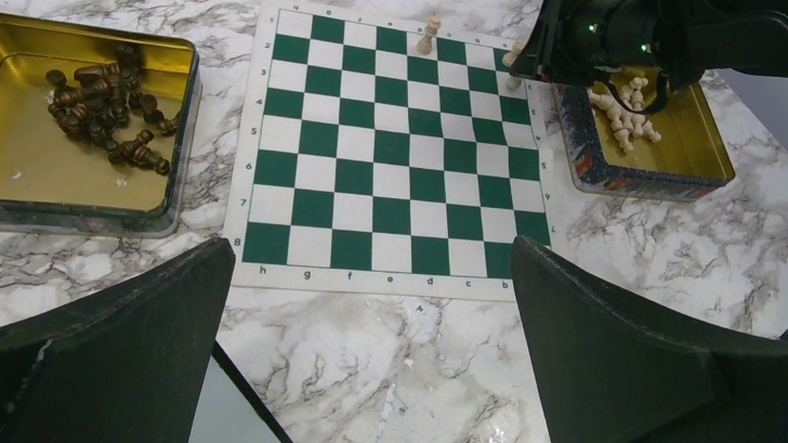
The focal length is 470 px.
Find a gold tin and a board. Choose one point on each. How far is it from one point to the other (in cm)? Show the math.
Gold tin: at (23, 180), depth ≈ 37.7 cm
Board: at (390, 171), depth ≈ 46.9 cm
Offset in the image plane ≈ 29.8 cm
Depth offset = 46.9 - 37.7 = 9.2 cm
Distance = √(offset in the image plane² + depth offset²) = √(29.8² + 9.2²) = 31.2 cm
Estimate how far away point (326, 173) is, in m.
0.450
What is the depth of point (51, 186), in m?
0.380
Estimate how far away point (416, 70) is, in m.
0.536
